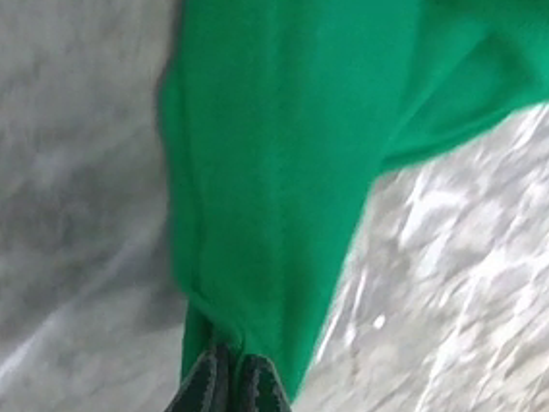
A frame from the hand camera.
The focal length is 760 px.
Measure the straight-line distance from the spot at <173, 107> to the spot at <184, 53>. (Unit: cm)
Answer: 1.1 cm
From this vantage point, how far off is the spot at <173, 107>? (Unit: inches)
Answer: 6.3 in
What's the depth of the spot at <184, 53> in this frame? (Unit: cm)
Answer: 15.7 cm
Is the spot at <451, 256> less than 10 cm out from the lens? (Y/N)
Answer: N
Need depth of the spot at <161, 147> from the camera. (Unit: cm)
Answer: 16.5 cm
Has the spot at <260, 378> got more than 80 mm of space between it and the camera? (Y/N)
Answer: Y
